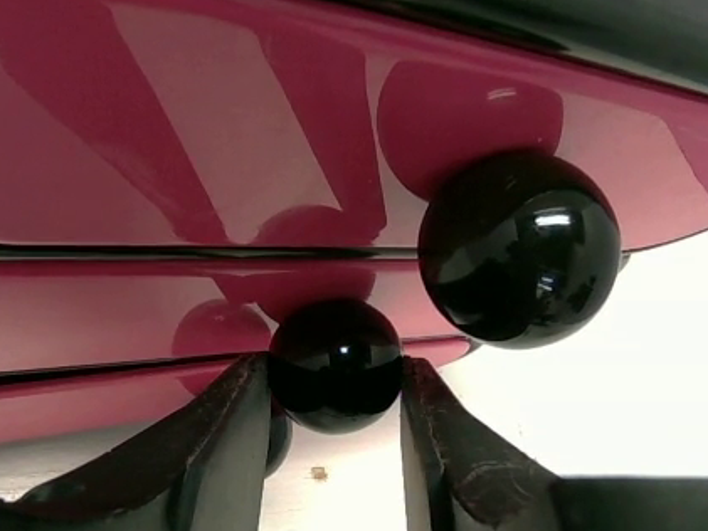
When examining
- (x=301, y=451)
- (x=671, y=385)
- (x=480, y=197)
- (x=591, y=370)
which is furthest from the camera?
(x=671, y=385)

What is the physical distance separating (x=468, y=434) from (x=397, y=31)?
56mm

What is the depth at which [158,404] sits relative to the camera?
181 mm

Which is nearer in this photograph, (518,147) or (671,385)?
(518,147)

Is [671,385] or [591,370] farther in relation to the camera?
[671,385]

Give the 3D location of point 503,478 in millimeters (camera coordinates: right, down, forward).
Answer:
(18, 25, 78)

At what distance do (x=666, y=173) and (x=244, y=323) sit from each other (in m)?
0.089

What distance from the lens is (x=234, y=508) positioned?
108 mm

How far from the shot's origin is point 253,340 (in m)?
0.153

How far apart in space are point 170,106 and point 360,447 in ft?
0.640

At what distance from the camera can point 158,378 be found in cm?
16.2

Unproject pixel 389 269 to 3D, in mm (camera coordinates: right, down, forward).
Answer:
(7, 1, 137)

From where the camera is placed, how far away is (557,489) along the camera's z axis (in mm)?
40

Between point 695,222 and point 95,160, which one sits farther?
point 695,222

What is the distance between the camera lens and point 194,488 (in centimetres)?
8.3

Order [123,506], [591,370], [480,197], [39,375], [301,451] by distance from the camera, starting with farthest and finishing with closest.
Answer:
1. [591,370]
2. [301,451]
3. [39,375]
4. [480,197]
5. [123,506]

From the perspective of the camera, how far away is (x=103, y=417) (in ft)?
0.588

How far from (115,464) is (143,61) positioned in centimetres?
5.0

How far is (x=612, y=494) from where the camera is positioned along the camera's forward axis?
0.110ft

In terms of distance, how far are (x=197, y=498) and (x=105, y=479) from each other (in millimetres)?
13

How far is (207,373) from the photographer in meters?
0.165

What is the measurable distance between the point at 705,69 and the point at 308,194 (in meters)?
0.063

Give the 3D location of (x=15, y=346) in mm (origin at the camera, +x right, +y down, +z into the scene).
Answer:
(-65, 16, 127)
